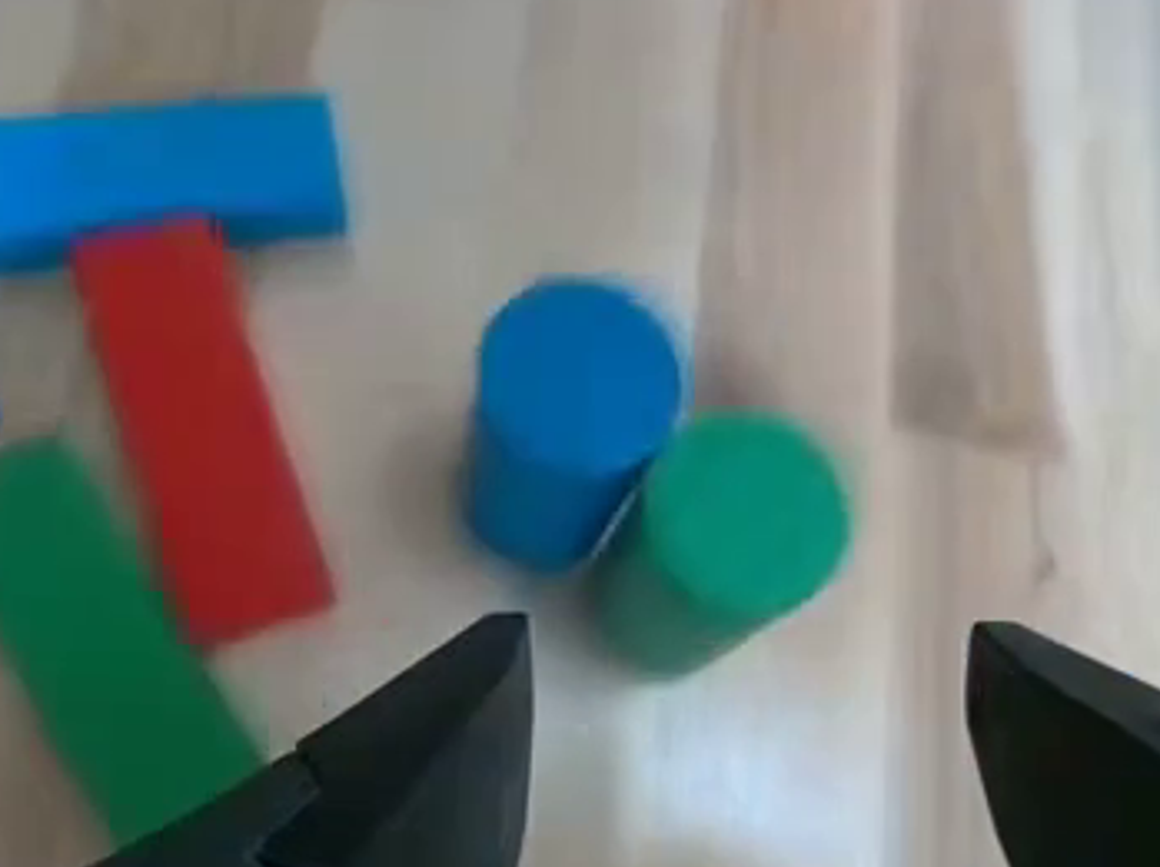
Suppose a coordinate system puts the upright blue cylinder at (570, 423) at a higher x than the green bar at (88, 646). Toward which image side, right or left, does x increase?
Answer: right
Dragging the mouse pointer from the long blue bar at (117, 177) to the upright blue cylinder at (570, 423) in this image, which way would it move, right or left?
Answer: right
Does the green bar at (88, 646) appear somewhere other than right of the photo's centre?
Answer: yes
